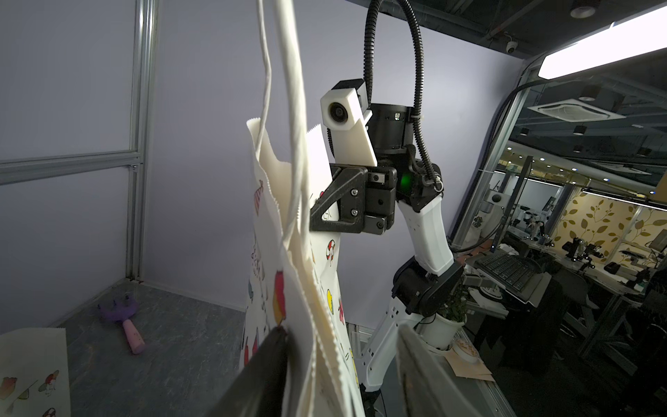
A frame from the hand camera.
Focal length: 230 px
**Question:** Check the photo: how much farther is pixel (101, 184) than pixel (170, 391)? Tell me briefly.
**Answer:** Just about 11.0 cm.

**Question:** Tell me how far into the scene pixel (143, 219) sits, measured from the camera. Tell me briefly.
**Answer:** 76.6 cm.

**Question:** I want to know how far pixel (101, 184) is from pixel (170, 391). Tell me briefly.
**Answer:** Just about 52.8 cm.

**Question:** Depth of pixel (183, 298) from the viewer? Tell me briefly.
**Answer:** 76.6 cm.

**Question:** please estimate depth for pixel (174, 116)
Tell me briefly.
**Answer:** 69.2 cm.

